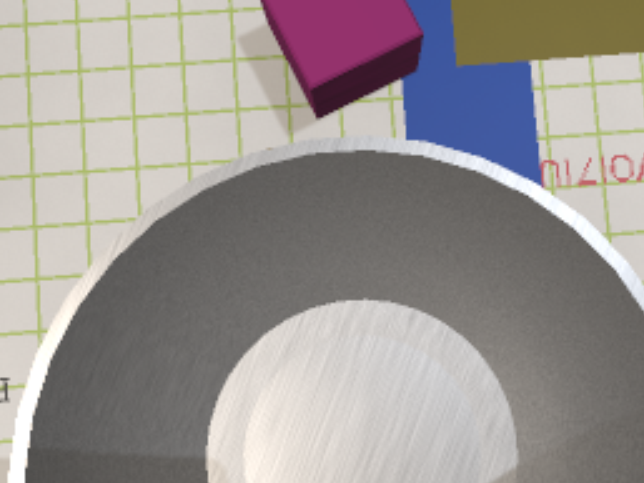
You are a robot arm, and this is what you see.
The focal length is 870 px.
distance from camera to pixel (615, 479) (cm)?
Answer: I'd say 18.4 cm.
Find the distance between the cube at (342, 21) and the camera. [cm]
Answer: Depth: 19.1 cm.
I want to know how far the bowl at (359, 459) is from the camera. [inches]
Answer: Roughly 8.0 in.
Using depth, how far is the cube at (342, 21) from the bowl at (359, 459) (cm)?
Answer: Best guess: 10.1 cm.
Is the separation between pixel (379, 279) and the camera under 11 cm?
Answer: nope
